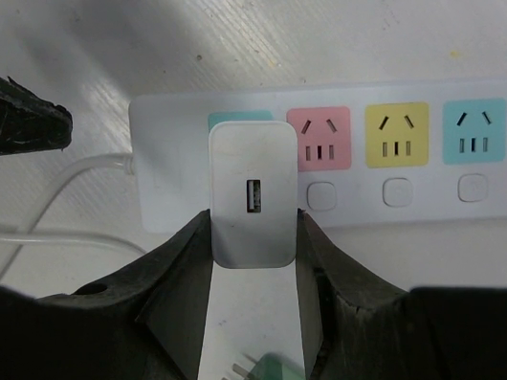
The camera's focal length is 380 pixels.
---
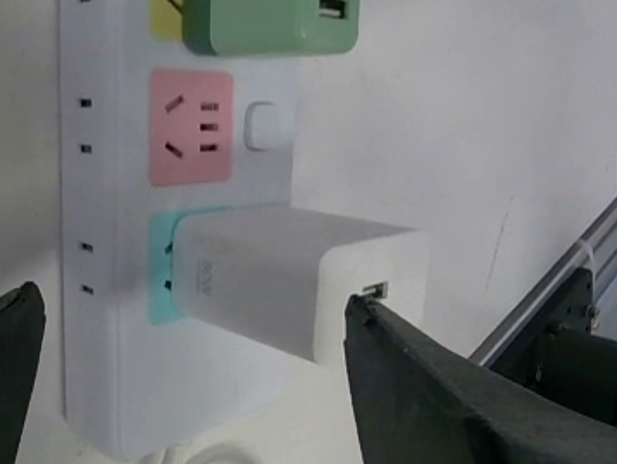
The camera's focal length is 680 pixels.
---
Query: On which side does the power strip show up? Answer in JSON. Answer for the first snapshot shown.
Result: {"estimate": "right"}
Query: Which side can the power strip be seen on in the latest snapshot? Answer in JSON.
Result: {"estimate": "left"}
